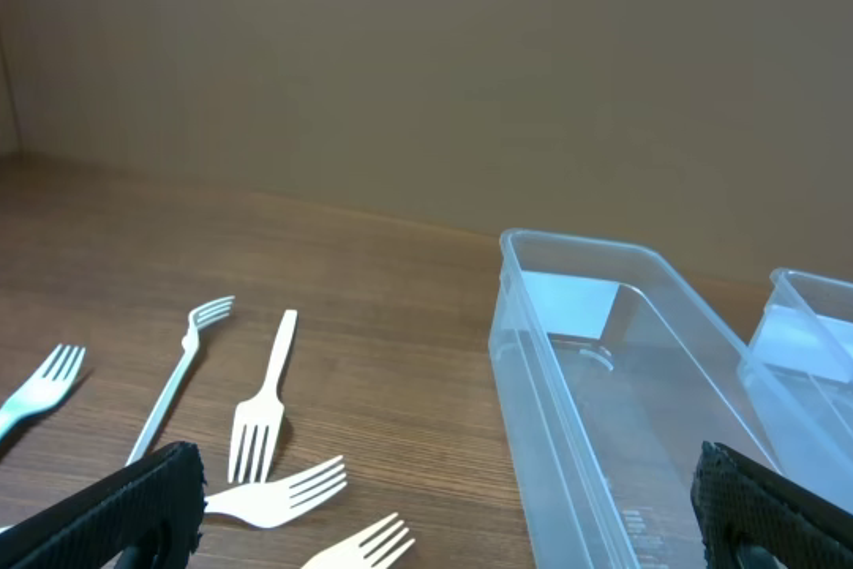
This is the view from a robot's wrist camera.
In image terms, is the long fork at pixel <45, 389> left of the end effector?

yes

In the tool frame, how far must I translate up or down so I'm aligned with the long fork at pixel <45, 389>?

down 11.9 cm

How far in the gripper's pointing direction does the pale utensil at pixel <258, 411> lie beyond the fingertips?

18.1 cm

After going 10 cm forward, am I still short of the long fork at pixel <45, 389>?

yes

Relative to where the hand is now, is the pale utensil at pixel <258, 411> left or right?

left

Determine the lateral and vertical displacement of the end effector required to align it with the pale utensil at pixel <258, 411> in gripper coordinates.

left 12.0 cm; down 13.9 cm

